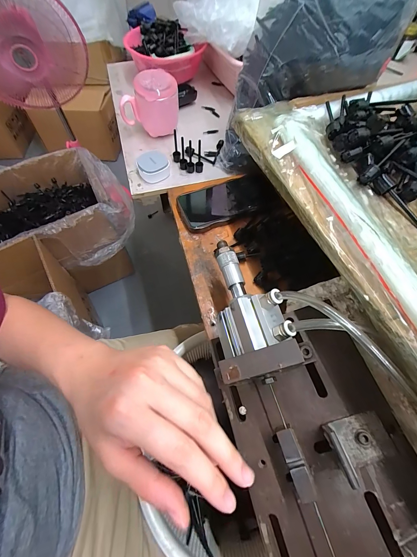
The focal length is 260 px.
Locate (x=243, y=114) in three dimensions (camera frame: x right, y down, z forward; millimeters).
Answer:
(44, -210, 313)

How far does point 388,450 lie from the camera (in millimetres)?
241

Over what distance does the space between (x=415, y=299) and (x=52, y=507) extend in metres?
0.402

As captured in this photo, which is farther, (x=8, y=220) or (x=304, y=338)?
(x=8, y=220)

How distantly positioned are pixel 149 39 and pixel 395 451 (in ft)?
2.566

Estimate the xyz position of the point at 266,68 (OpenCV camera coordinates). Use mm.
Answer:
(76, -278, 323)

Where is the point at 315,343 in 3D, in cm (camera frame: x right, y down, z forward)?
(11.3, 6.7, 28.6)

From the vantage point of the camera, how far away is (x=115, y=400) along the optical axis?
0.529 ft

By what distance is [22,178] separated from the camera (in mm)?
871

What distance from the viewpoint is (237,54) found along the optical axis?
1.624ft

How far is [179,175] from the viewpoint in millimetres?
469

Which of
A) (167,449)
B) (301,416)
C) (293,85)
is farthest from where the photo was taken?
(293,85)

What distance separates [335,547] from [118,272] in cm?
97.0

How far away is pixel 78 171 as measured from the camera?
0.932 meters

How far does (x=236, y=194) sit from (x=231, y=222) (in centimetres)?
17.4

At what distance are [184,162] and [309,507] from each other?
0.482m

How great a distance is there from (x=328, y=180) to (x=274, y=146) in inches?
2.98

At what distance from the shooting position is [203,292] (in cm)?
36.3

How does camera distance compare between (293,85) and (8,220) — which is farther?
(8,220)

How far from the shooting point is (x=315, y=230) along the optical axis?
244 mm

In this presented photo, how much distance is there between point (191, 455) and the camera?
0.157 m

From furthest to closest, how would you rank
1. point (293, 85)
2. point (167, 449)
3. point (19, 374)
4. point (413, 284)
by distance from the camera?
1. point (19, 374)
2. point (293, 85)
3. point (413, 284)
4. point (167, 449)

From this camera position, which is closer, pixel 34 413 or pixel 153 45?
pixel 34 413
